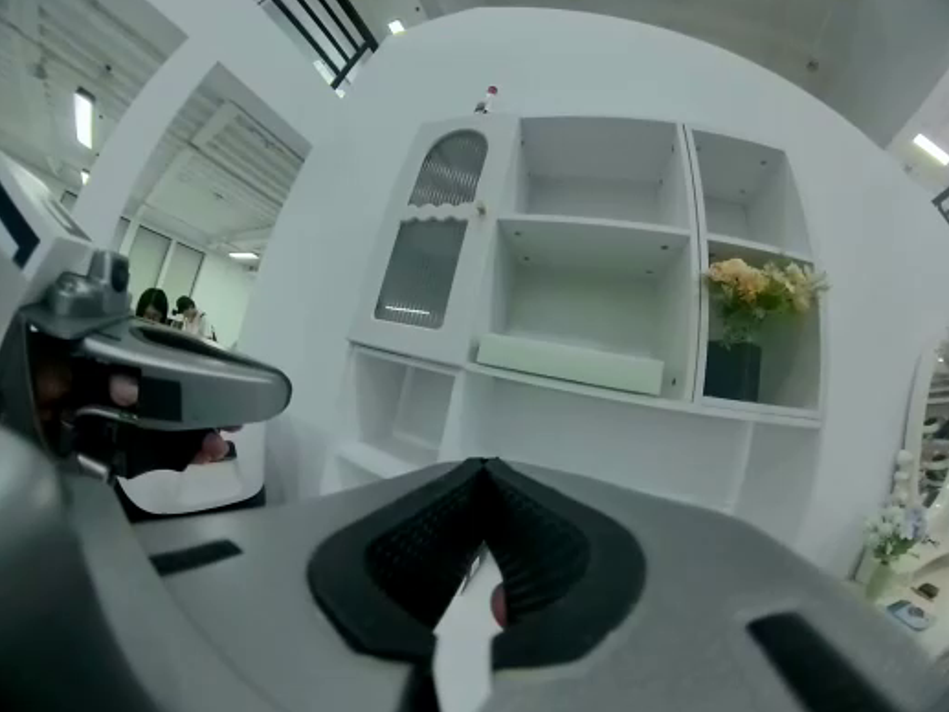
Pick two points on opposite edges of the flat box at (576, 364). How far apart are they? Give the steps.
Actual span ≈ 31.8 cm
Edge pixels: (479, 346), (661, 380)
Span in the image = √((661 - 479)² + (380 - 346)²) = 185 px
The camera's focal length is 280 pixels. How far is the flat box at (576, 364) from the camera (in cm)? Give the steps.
Distance from the camera = focal length × actual span / span in the image = 280 × 31.8 / 185 = 48.1 cm
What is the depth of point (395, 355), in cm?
56.3
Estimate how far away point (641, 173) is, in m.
0.667
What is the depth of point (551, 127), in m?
0.615
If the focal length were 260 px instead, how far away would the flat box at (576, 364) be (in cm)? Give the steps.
Distance from the camera = focal length × actual span / span in the image = 260 × 31.8 / 185 = 44.7 cm
